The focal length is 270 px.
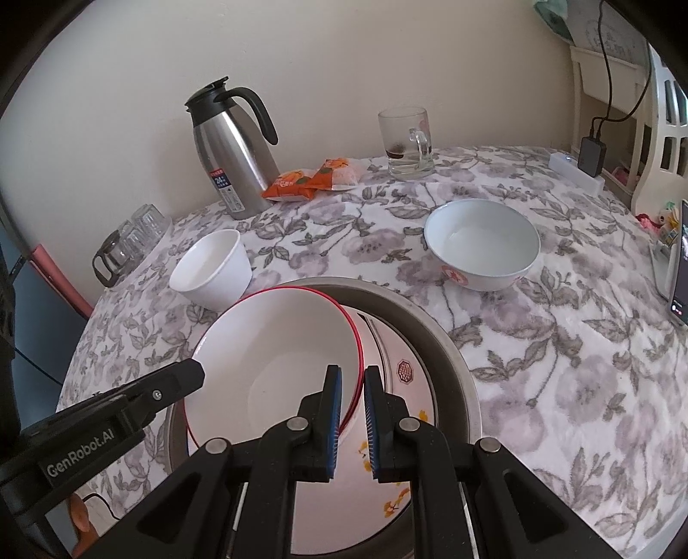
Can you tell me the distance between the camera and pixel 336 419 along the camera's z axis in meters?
0.087

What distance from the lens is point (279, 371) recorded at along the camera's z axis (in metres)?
0.175

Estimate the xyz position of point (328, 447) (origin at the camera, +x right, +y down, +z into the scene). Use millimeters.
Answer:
(-6, 44, 72)

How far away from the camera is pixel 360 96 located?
40.7cm

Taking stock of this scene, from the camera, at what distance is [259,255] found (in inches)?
14.49

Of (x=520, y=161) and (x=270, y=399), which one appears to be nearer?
(x=270, y=399)

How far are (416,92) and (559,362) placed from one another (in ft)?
1.710

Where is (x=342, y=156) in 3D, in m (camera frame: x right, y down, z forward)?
(-0.014, -0.320, 0.513)

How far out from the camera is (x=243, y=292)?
32.8 cm

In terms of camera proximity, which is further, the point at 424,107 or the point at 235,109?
the point at 424,107

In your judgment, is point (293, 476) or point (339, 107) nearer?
point (293, 476)

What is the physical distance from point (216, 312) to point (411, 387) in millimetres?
275

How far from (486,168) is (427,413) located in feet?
1.385

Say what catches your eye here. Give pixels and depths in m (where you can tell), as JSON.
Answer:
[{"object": "square white bowl", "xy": [213, 269]}, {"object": "large metal basin", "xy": [447, 344], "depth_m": 0.152}, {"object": "glass mug", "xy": [406, 144]}, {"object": "steel thermos jug", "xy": [232, 151], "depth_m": 0.365}, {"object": "red-rimmed white bowl", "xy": [280, 357], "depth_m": 0.179}, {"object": "white plate", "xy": [387, 374]}]

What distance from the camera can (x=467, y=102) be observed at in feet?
1.267

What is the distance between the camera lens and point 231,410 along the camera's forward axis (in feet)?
0.502

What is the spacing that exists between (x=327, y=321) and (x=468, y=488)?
11.3 cm

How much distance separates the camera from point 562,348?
0.578 ft
